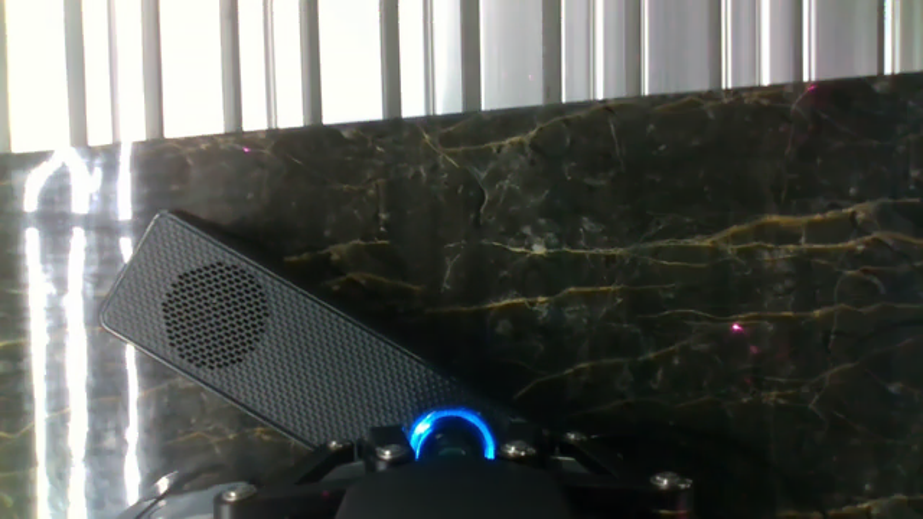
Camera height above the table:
0.321 meters
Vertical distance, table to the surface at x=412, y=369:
0.056 meters
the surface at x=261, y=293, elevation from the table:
0.057 meters
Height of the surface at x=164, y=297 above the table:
0.059 meters
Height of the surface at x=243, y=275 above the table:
0.059 meters
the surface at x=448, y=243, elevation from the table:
0.000 meters
